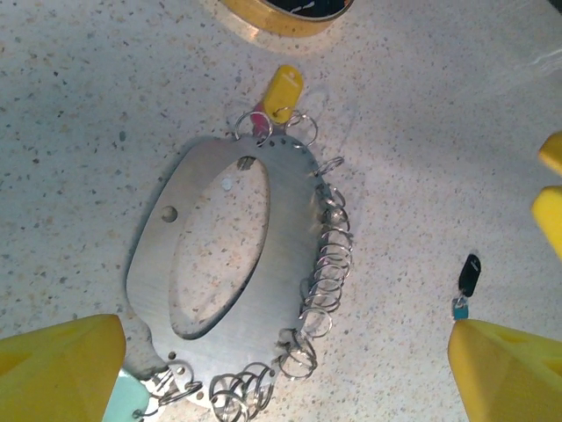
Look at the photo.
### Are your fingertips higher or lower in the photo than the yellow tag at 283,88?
lower

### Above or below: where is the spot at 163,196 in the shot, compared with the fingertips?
above

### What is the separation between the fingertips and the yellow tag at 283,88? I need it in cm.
19.2

